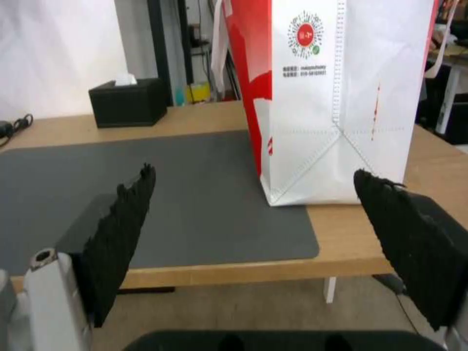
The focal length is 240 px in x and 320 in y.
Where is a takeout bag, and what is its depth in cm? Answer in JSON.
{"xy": [337, 98], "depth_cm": 33.6}
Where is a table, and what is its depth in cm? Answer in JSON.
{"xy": [439, 170], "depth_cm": 44.9}
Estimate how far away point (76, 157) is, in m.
0.615
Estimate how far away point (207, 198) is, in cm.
44.7
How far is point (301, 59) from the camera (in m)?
0.329
